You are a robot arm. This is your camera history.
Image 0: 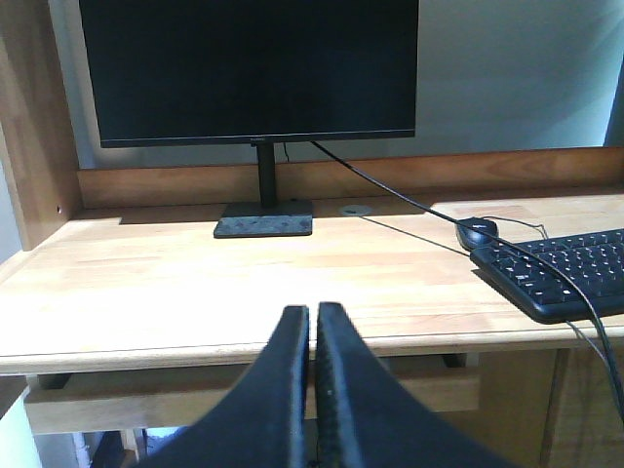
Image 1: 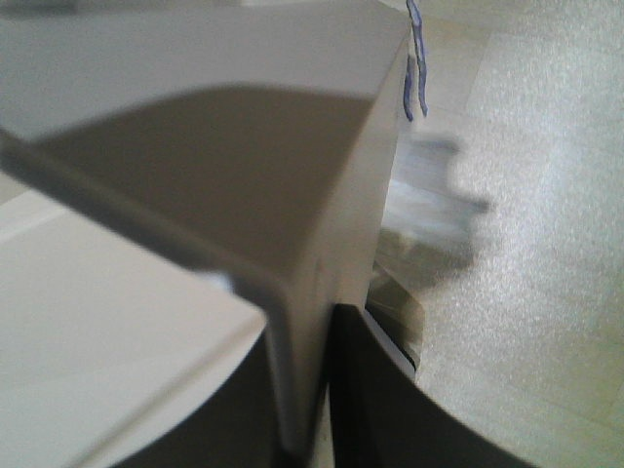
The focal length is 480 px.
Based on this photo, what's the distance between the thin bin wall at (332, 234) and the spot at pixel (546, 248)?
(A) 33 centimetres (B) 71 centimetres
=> B
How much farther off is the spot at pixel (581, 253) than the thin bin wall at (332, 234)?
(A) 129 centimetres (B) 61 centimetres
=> B
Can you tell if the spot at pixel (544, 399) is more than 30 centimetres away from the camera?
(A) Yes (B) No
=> A
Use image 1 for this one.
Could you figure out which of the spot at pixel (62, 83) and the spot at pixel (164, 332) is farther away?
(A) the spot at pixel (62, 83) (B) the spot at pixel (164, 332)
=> B
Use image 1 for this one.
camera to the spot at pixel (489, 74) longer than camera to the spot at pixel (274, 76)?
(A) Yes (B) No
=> A
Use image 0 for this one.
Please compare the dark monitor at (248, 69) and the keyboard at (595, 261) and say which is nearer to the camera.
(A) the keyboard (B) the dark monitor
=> A
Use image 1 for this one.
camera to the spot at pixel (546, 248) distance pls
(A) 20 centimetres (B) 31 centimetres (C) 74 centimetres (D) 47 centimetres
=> C
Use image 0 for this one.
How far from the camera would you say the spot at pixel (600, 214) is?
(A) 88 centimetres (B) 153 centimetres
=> A
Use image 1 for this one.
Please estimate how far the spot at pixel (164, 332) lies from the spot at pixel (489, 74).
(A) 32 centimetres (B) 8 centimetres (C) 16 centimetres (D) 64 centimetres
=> D
